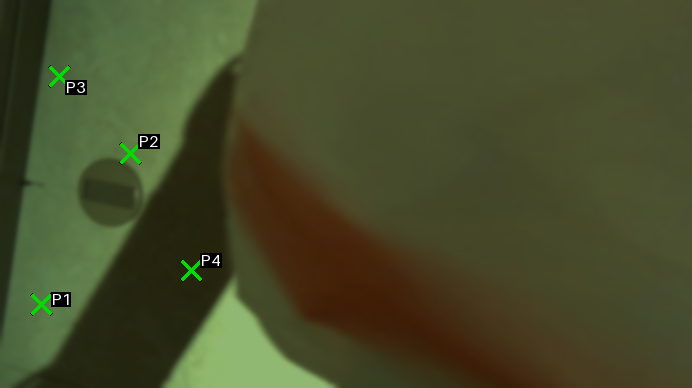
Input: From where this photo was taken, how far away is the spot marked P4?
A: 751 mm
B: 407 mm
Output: B
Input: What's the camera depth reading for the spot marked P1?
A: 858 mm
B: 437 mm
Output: B
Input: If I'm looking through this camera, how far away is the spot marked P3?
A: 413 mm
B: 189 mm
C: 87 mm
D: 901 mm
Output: A
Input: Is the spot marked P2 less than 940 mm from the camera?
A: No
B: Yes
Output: B
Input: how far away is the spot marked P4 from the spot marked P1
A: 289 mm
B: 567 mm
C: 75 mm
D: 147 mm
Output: D
